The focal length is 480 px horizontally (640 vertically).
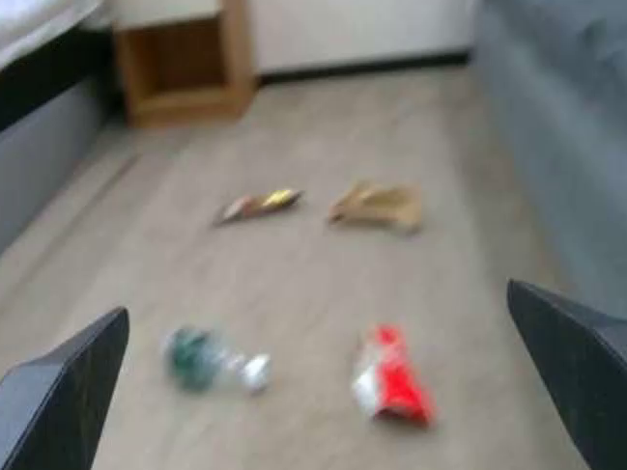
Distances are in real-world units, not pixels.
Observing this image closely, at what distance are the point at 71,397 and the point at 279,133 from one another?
4.687 ft

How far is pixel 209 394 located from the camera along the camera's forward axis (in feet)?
2.290

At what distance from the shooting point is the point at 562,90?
753 millimetres

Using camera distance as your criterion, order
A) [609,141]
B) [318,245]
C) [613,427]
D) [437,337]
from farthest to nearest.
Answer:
[318,245] > [437,337] > [609,141] > [613,427]

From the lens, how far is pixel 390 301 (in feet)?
2.705

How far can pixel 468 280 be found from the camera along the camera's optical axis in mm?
845

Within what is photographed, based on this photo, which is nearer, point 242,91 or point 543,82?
point 543,82

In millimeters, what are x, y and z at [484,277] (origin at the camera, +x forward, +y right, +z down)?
(850, 295, 56)

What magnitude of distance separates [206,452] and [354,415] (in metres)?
0.201

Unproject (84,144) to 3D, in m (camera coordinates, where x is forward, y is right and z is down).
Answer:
(1.515, -0.748, -0.222)

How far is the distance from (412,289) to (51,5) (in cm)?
111.8

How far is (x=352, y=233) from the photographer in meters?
1.009

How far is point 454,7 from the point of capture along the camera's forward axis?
174.8cm

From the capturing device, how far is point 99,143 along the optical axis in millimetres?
1616

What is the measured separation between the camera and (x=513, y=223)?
969 mm

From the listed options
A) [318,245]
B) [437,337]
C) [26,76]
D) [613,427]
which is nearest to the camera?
[613,427]

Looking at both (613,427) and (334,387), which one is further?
(334,387)

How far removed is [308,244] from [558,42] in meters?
0.506

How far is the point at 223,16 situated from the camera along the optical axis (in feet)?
5.013

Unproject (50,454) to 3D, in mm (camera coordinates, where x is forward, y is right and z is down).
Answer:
(81, -47, 29)

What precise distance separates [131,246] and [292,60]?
1.017 metres

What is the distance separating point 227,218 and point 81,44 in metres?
0.819

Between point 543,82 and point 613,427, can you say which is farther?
point 543,82
